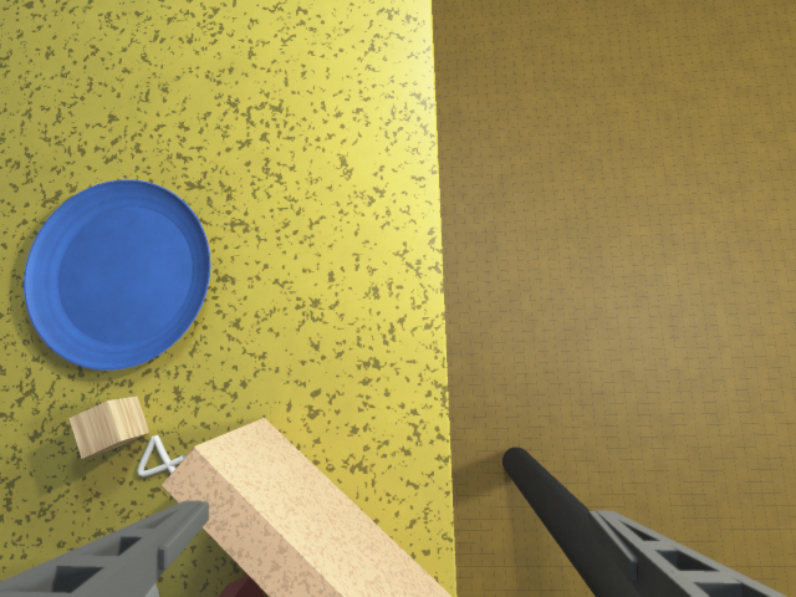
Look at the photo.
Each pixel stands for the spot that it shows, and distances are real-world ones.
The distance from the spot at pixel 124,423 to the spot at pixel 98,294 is 14.4 cm.
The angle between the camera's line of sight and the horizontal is 82 deg.
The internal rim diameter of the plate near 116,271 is 19.9 cm.
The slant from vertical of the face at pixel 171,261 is 90 deg.
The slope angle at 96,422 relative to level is 0 deg.
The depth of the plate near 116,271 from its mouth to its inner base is 1.2 cm.
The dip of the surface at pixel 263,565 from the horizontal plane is 0 deg.
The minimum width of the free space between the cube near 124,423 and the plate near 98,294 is 2.9 cm.
